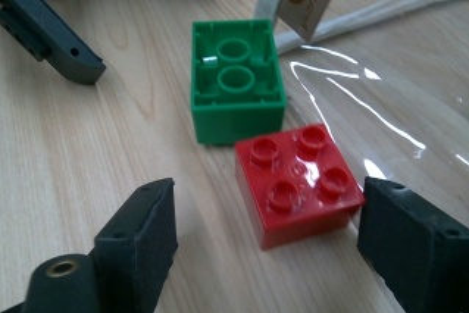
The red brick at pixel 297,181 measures 0.029m across.
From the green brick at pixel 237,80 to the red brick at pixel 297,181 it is 0.045m.
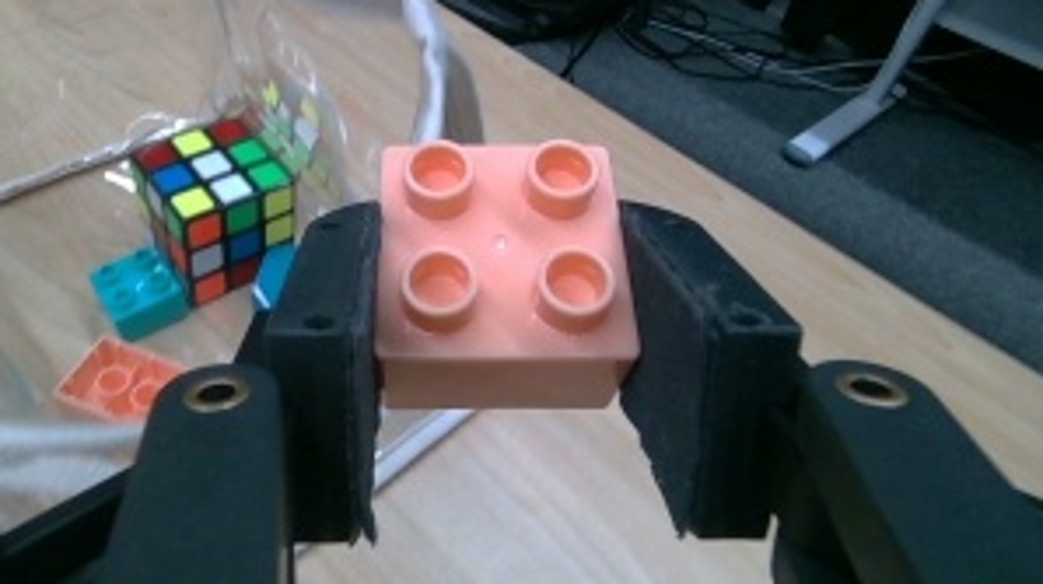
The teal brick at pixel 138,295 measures 0.033m across.
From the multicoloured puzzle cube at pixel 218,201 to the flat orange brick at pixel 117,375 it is 0.082m.
